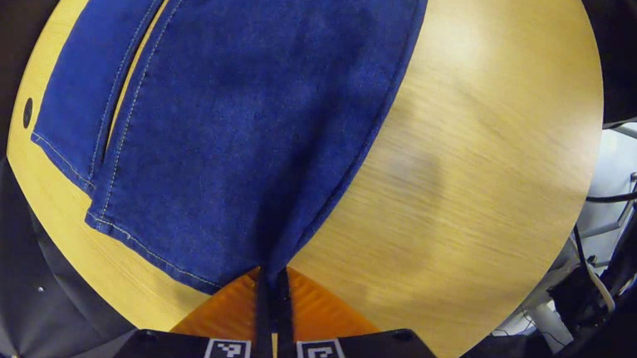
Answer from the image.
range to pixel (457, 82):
0.12 m
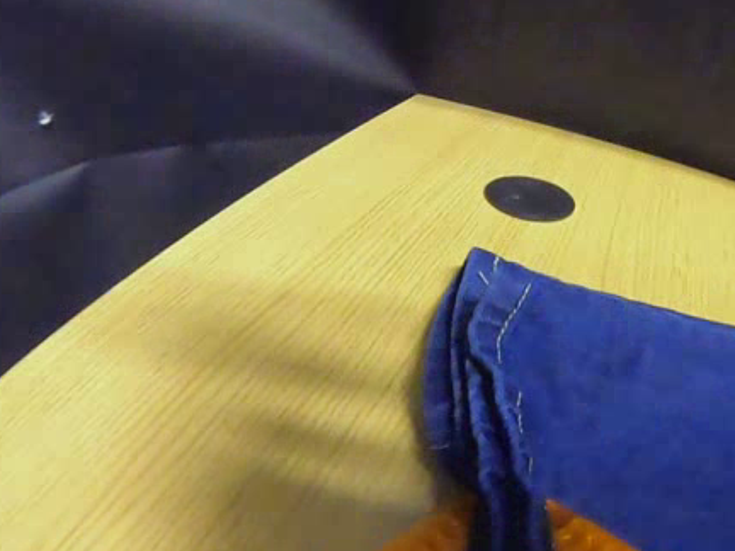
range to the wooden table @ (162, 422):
0.18 m
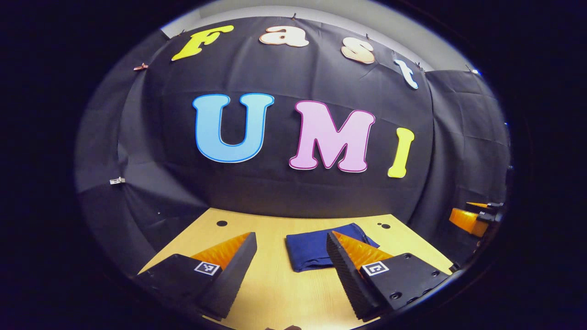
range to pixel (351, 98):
0.54 m
